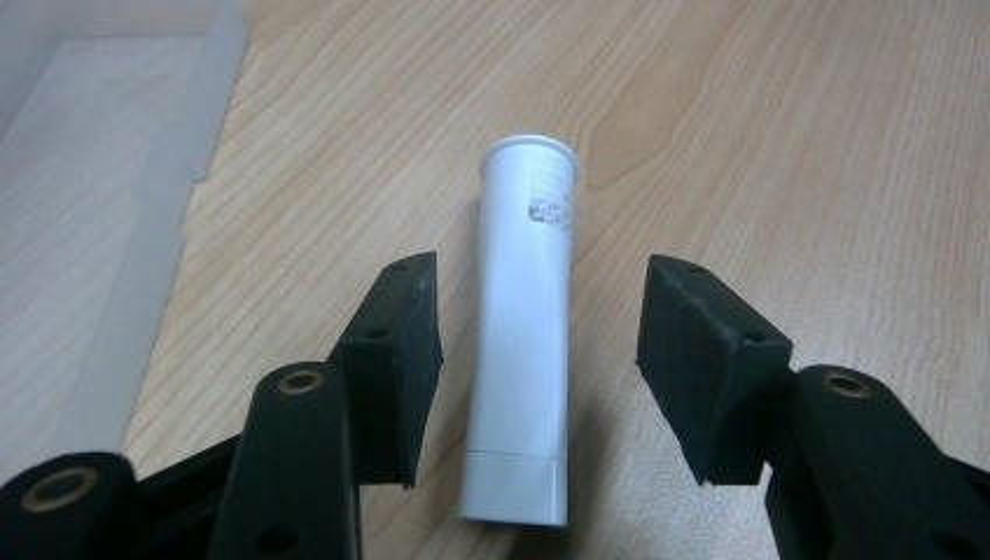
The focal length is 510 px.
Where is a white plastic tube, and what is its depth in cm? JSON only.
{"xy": [526, 325], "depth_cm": 11.1}
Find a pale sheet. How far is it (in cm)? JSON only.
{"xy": [94, 176], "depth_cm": 15.4}
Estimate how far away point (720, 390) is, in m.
0.07
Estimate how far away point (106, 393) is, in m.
0.12
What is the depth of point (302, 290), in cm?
13.5
